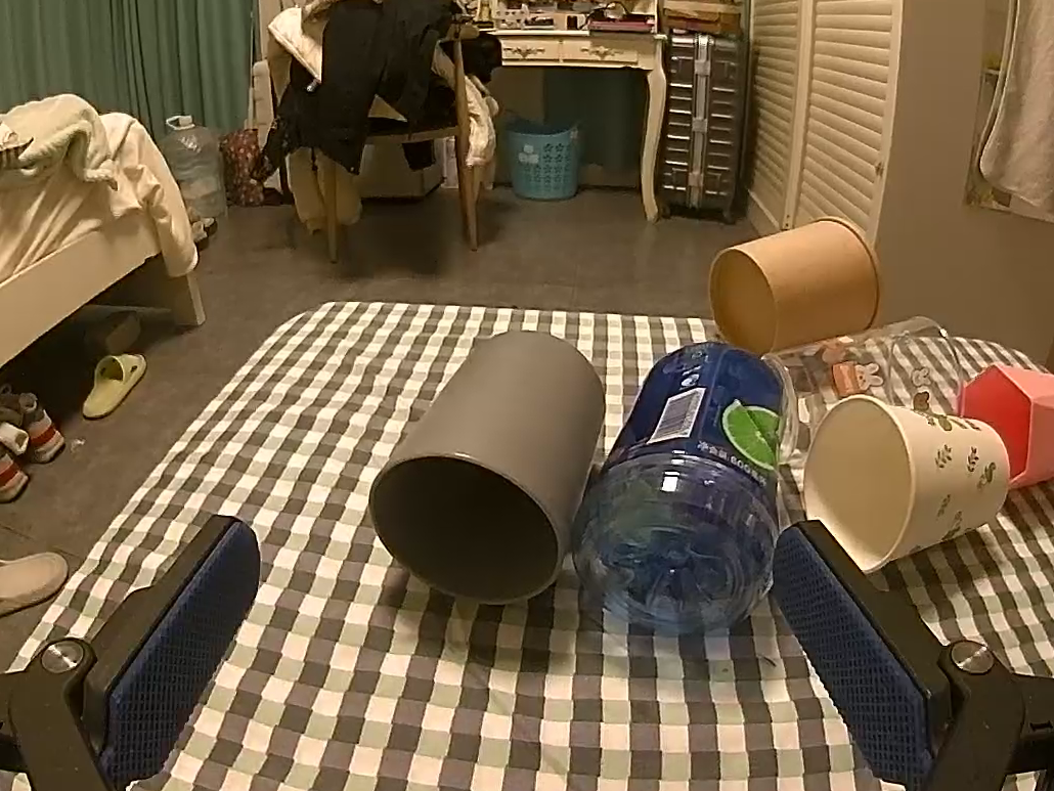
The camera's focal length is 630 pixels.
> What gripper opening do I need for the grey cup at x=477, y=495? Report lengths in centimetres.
6.3 cm.
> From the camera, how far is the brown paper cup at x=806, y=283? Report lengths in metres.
0.344 m.
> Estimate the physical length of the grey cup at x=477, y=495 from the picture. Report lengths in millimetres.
113 mm.
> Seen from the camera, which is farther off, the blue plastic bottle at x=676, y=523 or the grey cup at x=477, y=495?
The grey cup.
